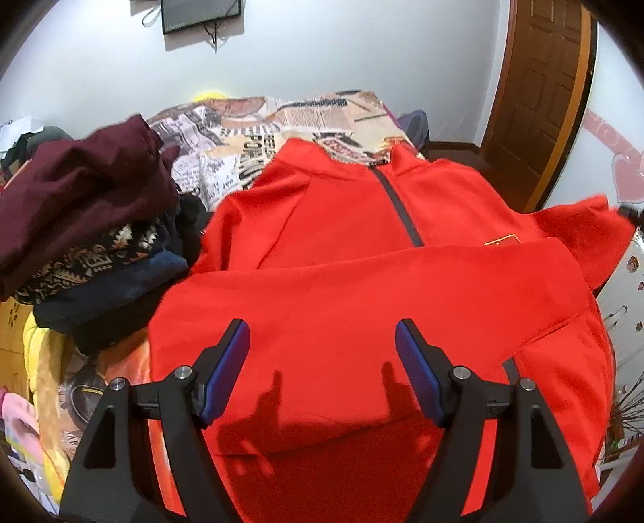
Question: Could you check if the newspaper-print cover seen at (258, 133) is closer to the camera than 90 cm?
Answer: Yes

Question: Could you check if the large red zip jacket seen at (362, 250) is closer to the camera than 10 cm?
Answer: No

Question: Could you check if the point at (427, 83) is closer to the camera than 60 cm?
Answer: No

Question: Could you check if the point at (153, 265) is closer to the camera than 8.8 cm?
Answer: No

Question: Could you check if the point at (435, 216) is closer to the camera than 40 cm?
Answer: Yes

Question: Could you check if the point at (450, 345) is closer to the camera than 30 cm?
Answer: Yes

